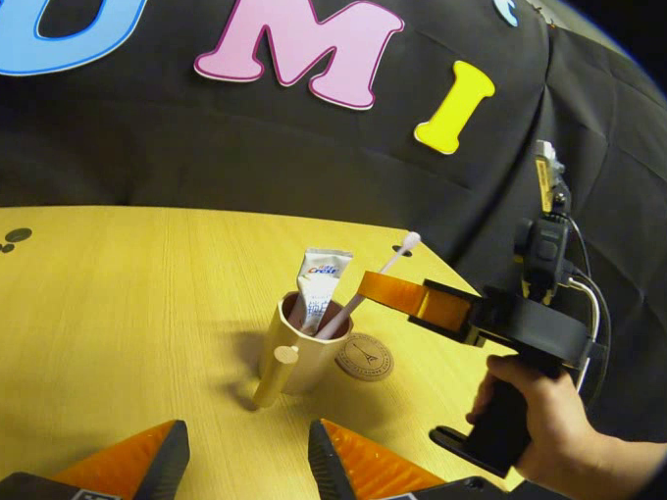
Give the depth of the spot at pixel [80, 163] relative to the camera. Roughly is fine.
Approximately 0.43 m.

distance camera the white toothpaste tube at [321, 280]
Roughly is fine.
Its depth is about 0.30 m.

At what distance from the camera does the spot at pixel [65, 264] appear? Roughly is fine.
Somewhere near 0.34 m.

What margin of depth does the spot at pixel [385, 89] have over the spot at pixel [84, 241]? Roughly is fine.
About 0.17 m further away.

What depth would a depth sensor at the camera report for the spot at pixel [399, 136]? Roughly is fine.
Estimated at 0.68 m.

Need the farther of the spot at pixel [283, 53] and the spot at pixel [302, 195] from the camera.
The spot at pixel [302, 195], I'd say.

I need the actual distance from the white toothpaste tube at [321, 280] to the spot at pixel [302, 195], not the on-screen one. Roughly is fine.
0.44 m or so.

